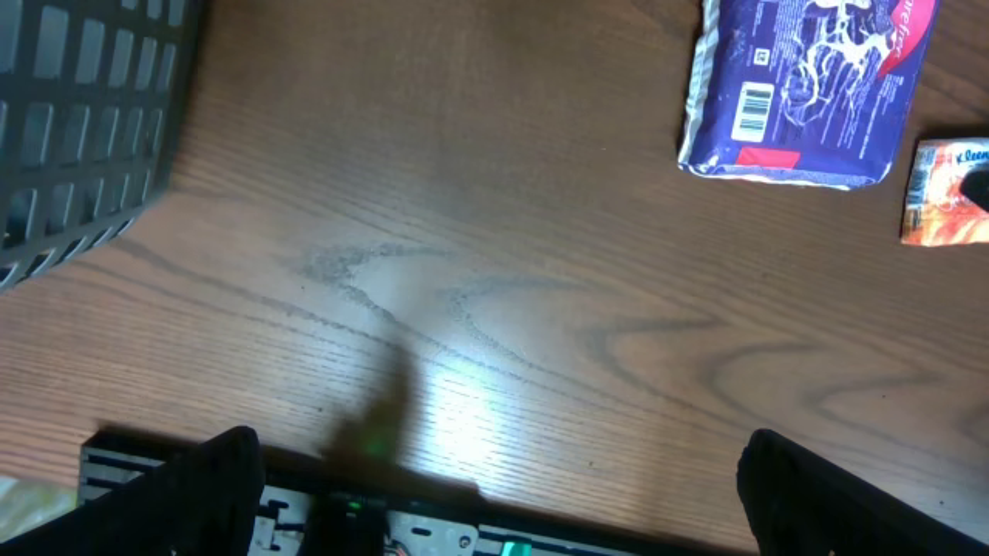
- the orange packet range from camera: 14.4 inches.
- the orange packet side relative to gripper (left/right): Right.
